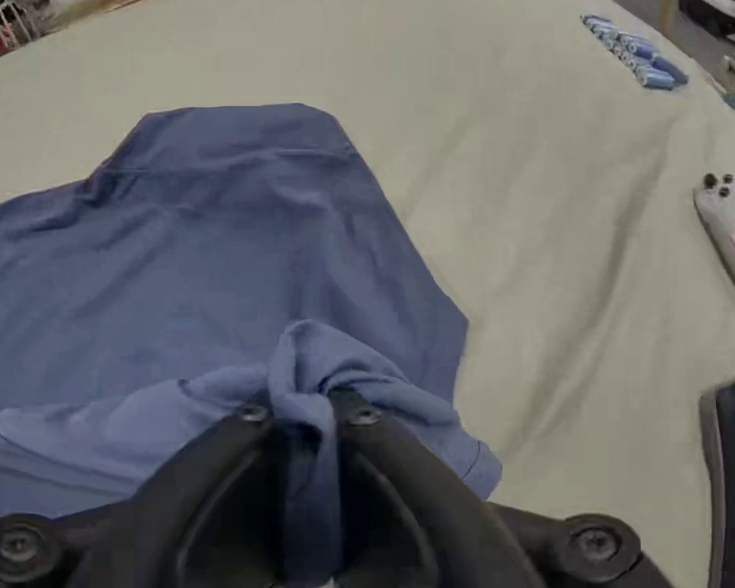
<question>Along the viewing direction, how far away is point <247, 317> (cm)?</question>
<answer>22.8 centimetres.</answer>
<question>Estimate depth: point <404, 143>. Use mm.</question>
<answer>301 millimetres.</answer>
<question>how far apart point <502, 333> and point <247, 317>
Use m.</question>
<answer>0.155 metres.</answer>
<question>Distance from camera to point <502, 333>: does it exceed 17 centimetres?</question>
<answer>Yes.</answer>
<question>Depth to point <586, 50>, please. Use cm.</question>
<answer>38.9 centimetres.</answer>
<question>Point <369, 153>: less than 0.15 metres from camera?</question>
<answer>No.</answer>
